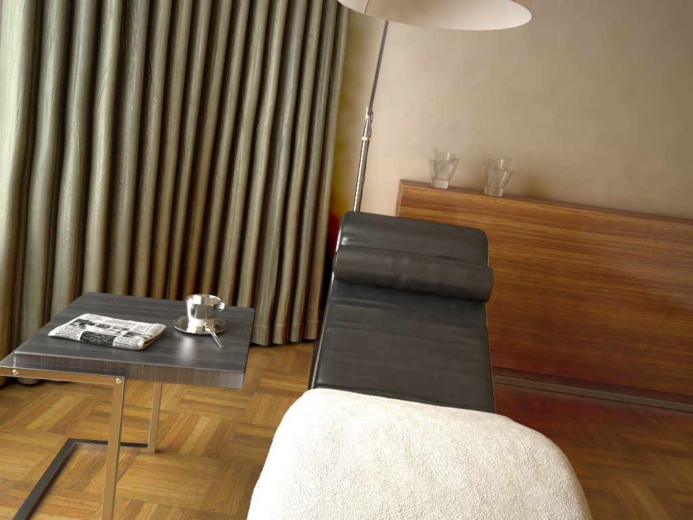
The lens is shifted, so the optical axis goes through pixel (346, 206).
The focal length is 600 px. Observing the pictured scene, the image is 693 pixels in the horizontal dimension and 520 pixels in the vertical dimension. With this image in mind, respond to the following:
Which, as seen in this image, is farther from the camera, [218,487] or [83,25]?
[83,25]

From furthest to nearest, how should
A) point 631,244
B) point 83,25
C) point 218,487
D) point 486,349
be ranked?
point 631,244 > point 83,25 > point 486,349 > point 218,487

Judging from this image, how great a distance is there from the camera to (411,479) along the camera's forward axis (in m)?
1.11

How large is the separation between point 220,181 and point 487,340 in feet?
4.49

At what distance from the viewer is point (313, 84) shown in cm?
288

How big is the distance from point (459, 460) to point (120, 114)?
180 centimetres

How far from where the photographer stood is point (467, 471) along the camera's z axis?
45.1 inches

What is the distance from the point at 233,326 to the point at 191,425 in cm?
66

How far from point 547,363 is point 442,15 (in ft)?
6.42

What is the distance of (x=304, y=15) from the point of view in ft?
9.15

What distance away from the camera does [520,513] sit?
3.53 feet

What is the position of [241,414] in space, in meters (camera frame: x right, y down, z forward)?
(-0.40, 0.79, 2.27)

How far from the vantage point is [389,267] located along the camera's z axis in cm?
210

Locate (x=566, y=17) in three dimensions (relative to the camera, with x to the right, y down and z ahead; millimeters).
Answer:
(1146, -986, 3120)

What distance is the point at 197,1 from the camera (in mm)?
2457

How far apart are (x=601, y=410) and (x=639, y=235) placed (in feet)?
2.72

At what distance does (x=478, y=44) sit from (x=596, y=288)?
138cm

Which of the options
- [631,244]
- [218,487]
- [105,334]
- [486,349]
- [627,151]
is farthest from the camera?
[627,151]

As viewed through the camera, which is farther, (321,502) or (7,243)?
(7,243)

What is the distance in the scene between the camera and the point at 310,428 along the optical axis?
1207 mm

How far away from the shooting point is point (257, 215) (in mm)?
2824

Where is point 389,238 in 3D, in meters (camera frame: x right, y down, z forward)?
(0.16, 0.12, 2.26)

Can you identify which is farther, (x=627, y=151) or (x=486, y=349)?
(x=627, y=151)
